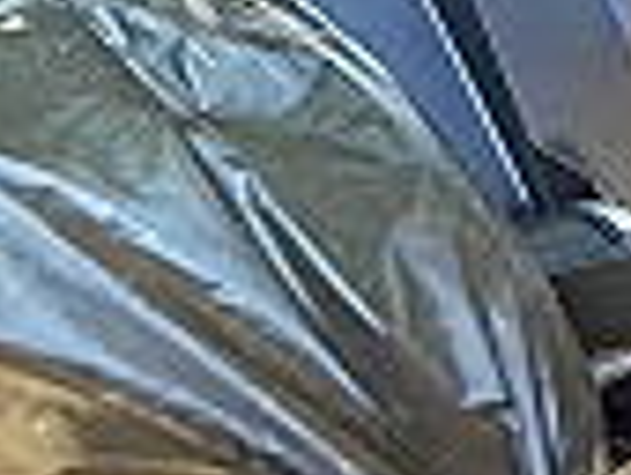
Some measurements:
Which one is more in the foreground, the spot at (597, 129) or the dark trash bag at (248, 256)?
the dark trash bag at (248, 256)
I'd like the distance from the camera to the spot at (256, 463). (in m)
0.129 metres
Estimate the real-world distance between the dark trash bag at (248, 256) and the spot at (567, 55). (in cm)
47.1 centimetres
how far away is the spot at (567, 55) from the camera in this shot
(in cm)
53.1 centimetres
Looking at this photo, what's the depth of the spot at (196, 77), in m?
0.185 metres
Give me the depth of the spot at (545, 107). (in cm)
51.9 centimetres
